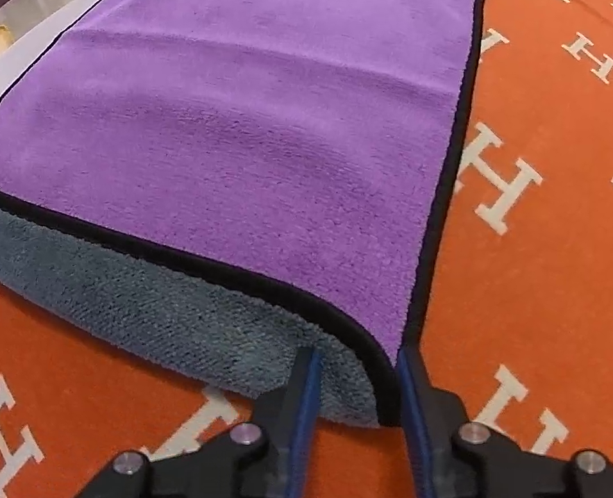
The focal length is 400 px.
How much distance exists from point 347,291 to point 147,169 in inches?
4.17

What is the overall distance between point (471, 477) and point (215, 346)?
0.091m

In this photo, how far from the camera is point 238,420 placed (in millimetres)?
132

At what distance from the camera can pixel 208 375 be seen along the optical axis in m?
0.130

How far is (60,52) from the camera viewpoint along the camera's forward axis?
212mm

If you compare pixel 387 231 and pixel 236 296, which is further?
pixel 387 231

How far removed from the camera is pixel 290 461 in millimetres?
72

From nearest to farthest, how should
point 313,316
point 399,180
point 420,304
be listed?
point 313,316
point 420,304
point 399,180

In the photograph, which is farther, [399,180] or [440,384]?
[399,180]

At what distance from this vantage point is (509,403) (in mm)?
130

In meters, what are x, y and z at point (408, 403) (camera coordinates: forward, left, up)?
(0.095, -0.026, -0.041)

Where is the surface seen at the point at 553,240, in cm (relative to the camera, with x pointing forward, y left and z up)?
(15.6, -11.4, 0.5)

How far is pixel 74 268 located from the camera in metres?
0.137

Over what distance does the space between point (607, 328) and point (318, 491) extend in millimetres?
144

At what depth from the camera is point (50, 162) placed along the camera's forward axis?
0.174 metres

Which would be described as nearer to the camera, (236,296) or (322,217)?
(236,296)

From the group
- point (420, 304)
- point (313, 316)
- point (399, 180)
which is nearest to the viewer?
point (313, 316)

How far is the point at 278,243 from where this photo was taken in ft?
0.501

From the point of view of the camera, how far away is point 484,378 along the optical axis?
134 millimetres

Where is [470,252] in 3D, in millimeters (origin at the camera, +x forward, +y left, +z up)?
(154, -68, -2)

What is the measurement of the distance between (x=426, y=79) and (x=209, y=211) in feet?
0.426

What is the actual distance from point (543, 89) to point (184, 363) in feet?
0.791

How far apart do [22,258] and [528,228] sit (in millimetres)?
231
